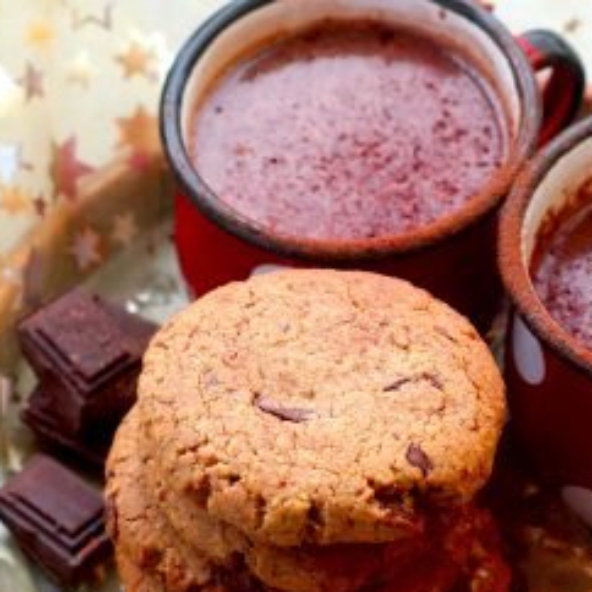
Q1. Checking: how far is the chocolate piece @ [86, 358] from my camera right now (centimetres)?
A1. 53.1 centimetres

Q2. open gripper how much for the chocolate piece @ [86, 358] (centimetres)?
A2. 2.7 centimetres

